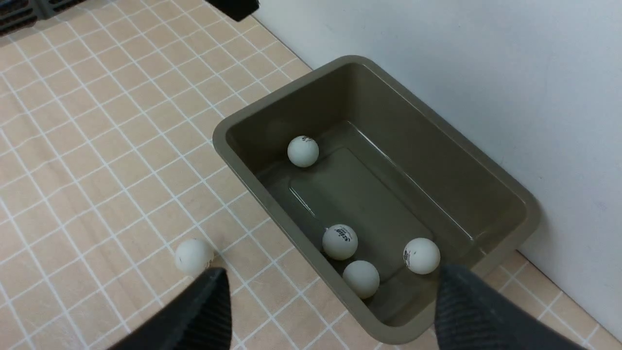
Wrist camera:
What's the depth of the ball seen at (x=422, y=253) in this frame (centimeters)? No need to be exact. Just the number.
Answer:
47
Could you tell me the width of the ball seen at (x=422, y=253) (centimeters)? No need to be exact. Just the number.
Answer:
4
